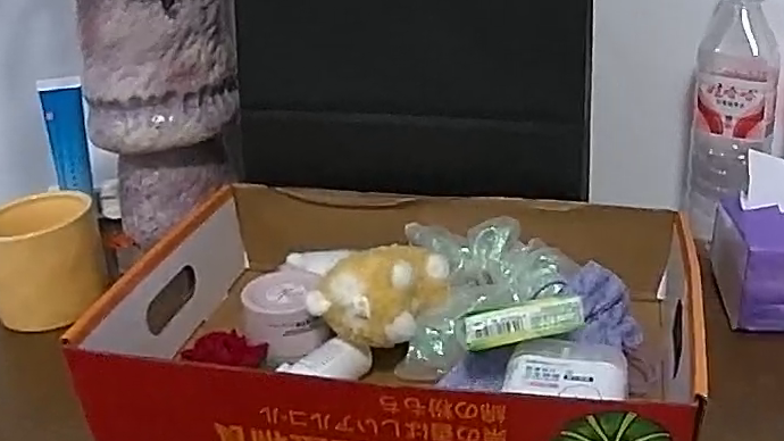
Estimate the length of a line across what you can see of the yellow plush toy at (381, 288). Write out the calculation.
Physical size ≈ 5.7 cm
Opposite edges: (344, 254), (417, 322)
Size in the image = sqrt((417 - 344)^2 + (322 - 254)^2) = 100 px
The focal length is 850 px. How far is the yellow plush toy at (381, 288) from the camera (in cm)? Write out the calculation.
Distance = focal length * physical size / size in the image = 850 * 5.7 / 100 = 48.5 cm
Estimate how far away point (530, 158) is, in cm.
57.5
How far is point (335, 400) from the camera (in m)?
0.394
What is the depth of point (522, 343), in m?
0.460
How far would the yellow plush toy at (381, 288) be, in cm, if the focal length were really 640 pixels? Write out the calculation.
Distance = focal length * physical size / size in the image = 640 * 5.7 / 100 = 36.5 cm
